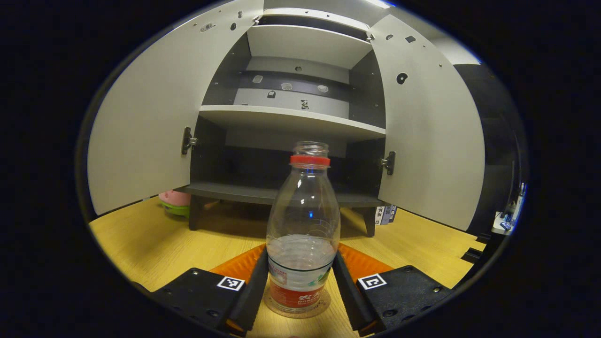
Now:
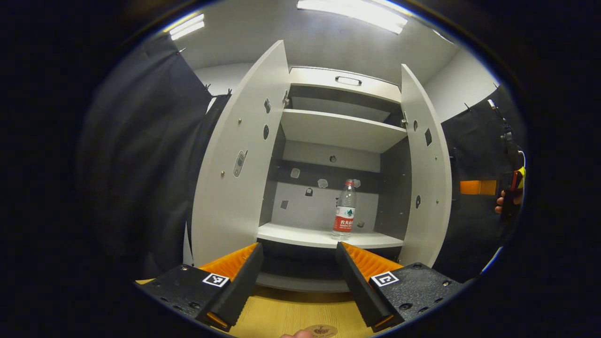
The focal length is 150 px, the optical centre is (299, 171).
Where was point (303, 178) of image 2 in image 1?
[265, 83]
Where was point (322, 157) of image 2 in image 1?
[287, 67]
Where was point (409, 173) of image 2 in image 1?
[378, 71]
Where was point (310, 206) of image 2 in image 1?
hidden
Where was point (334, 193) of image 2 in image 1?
[299, 95]
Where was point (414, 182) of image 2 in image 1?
[384, 73]
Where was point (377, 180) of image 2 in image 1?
[346, 90]
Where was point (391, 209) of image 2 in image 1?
[364, 110]
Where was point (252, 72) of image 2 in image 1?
out of view
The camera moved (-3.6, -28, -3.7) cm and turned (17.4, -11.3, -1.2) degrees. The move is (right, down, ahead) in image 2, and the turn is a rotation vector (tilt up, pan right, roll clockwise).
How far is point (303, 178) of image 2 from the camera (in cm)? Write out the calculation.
Same point in image 1: (265, 83)
Lens distortion: too large to triangulate
Estimated depth ≈ 69.7 cm
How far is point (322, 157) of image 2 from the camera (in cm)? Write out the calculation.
Same point in image 1: (287, 67)
Lens distortion: too large to triangulate
Estimated depth ≈ 70.9 cm
